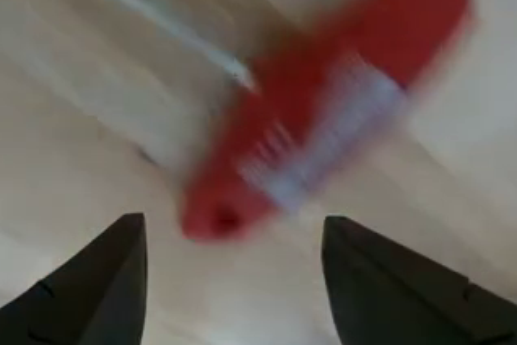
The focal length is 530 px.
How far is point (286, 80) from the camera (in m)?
0.111
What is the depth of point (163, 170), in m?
0.132
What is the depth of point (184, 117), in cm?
12.2
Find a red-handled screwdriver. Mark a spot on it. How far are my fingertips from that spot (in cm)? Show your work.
Where the fingertips would meet: pixel (241, 240), depth ≈ 10.9 cm
Red-handled screwdriver: pixel (329, 100), depth ≈ 10.7 cm
Forward = object depth − fingertip depth = 10.7 − 10.9 = -0.2 cm
Right of the fingertips ≈ 1.8 cm
Down from the fingertips ≈ -2.9 cm
Straight-line distance = √(forward² + right² + down²) = √((-0.2)² + 1.8² + (-2.9)²) = 3.4 cm
